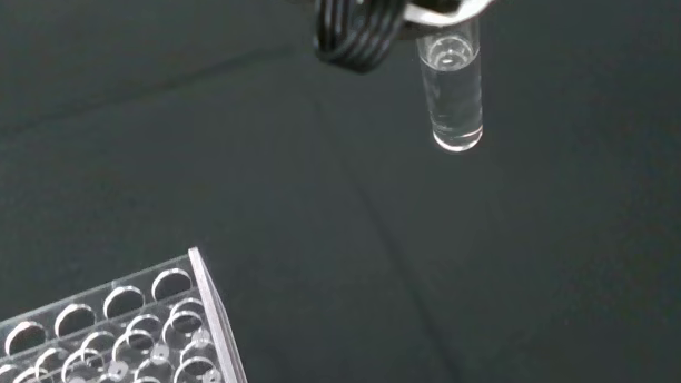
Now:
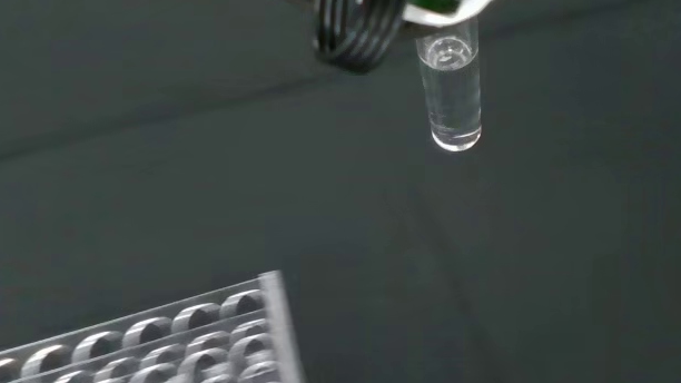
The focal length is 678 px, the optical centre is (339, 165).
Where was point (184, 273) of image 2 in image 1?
[110, 261]
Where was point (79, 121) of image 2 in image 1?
out of view
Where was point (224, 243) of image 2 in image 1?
[150, 228]
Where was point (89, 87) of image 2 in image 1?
[6, 85]
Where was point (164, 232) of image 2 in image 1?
[88, 223]
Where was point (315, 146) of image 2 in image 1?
[239, 125]
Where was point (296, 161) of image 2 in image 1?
[220, 142]
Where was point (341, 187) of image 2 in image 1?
[266, 163]
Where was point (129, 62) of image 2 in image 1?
[46, 57]
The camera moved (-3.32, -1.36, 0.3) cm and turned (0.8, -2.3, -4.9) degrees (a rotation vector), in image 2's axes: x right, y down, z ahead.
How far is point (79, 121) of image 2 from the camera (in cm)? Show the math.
Same point in image 1: out of view, so can't triangulate
Depth by eye ~ 51.5 cm
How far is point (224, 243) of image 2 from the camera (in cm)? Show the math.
Same point in image 1: (150, 228)
Lens distortion: small
With the camera's turn undone = (150, 228) rotated by (-0.8, 2.3, 4.9) degrees = (174, 222)
Disparity in x = 174 - 224 = -50 px
Pixels from centre = 174 - 339 = -165 px
Depth = (focal length * move right - pixels from centre * move ahead) / disparity = (678 * (-3.32) - (-165) * 0.3) / (-50) = (-2250.96 - (-49.5)) / (-50) = -2201.46 / (-50) = 44.0 cm
